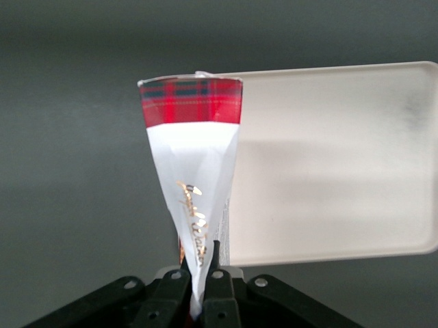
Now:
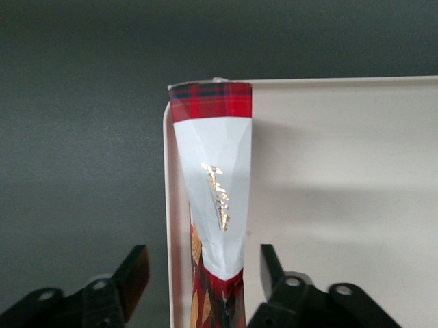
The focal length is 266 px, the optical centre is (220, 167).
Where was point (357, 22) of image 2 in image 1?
[287, 32]
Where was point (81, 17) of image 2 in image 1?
[109, 36]
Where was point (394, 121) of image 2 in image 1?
[313, 96]
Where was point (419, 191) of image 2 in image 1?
[329, 141]
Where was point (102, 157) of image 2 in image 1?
[127, 126]
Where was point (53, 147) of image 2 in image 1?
[96, 121]
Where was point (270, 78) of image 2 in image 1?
[232, 71]
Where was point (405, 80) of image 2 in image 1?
[318, 69]
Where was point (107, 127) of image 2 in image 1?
[130, 107]
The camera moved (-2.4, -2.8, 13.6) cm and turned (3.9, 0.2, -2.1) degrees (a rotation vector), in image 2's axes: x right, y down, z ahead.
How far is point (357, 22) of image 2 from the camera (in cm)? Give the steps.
Match in image 1: (287, 32)
Lens distortion: small
With the camera's turn undone = (287, 32) rotated by (-3.9, -0.2, 2.1) degrees = (288, 57)
Disparity in x = 288 - 357 = -69 px
Pixels from centre = 288 - 220 = 68 px
Depth = (focal length * move right - pixels from centre * move ahead) / disparity = (266 * (-2.4) - 68 * 13.6) / (-69) = (-638.4 - 924.8) / (-69) = -1563.2 / (-69) = 22.7 cm
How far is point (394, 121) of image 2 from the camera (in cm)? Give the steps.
Match in image 1: (313, 96)
Lens distortion: small
With the camera's turn undone = (313, 96) rotated by (-3.9, -0.2, 2.1) degrees = (313, 119)
Disparity in x = 313 - 394 = -81 px
Pixels from centre = 313 - 220 = 93 px
Depth = (focal length * move right - pixels from centre * move ahead) / disparity = (266 * (-2.4) - 93 * 13.6) / (-81) = (-638.4 - 1264.8) / (-81) = -1903.2 / (-81) = 23.5 cm
